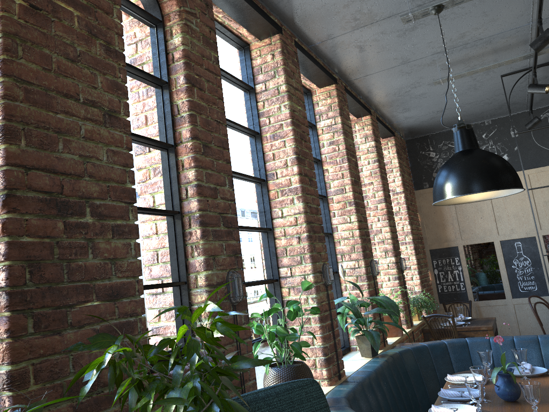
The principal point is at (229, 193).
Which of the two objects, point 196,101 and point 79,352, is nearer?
point 79,352

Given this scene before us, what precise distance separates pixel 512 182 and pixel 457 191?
0.99ft

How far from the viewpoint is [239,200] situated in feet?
9.77

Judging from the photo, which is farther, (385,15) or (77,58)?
(385,15)

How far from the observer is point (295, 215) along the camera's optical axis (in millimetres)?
3161

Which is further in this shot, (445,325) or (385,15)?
(445,325)

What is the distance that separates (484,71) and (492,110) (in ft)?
5.27

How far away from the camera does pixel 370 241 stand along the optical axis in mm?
4349

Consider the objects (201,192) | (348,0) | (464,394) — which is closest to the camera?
(201,192)

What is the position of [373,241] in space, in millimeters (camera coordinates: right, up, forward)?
(1604, -527, 5267)

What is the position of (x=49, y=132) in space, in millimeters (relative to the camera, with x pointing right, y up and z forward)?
(-555, 190, 1455)

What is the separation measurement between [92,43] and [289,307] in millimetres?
1760

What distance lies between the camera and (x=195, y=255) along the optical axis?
6.76ft

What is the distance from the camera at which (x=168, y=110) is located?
2202 millimetres

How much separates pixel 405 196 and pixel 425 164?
984 millimetres

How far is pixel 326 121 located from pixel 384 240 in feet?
5.39

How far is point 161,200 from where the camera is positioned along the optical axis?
207cm

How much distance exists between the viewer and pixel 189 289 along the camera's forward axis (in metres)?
2.06

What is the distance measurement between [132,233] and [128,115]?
0.45 metres

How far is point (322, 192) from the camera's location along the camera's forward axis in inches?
170

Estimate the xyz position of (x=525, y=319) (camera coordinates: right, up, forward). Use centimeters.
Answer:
(384, -164, 614)

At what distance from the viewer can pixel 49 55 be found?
150 cm

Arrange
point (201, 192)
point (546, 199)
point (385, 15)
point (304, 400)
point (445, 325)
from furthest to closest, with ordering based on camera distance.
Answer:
point (546, 199)
point (445, 325)
point (385, 15)
point (201, 192)
point (304, 400)
